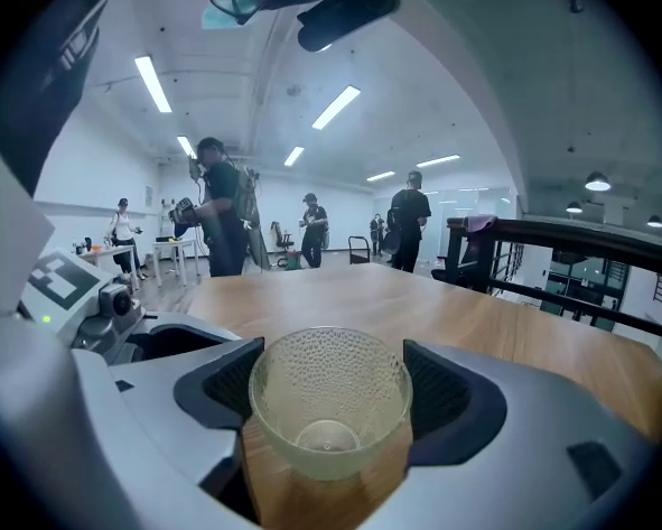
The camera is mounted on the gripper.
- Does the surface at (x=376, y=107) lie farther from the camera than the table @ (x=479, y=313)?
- Yes
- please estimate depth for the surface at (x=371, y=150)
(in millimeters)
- 4491 millimeters
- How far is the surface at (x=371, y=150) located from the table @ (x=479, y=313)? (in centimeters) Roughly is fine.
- 557 centimeters
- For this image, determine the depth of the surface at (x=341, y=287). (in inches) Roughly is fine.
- 22 inches
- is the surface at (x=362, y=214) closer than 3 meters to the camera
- No
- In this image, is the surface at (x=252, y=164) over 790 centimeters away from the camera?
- No
